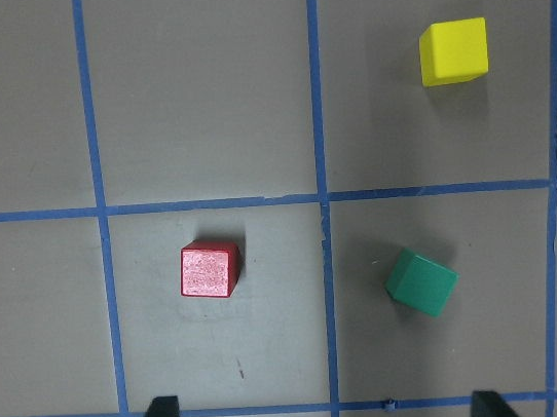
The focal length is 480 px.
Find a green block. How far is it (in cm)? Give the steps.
Pixel: (419, 282)
Opposite edges: (393, 270), (449, 297)
Size in pixels = √((449 - 393)² + (297 - 270)²) = 62 px
Physical size ≈ 6.2 cm
Distance = focal length · physical size / size in pixels = 480 · 6.2 / 62 = 48.0 cm
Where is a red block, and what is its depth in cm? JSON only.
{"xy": [210, 262], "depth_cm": 47.6}
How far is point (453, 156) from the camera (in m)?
0.50
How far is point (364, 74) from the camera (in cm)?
48.8
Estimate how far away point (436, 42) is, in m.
0.44
